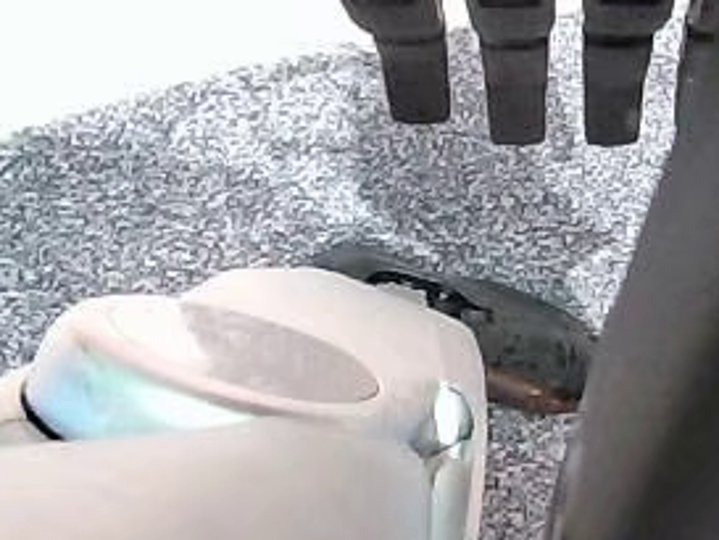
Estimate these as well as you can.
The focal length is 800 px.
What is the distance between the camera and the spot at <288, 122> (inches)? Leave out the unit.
19.4
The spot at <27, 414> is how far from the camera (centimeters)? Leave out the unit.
20.4
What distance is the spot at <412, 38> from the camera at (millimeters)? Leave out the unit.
150
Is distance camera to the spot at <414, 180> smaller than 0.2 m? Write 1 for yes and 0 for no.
0
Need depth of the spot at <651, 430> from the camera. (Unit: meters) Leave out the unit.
0.068
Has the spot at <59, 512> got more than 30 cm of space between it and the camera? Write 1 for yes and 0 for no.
0
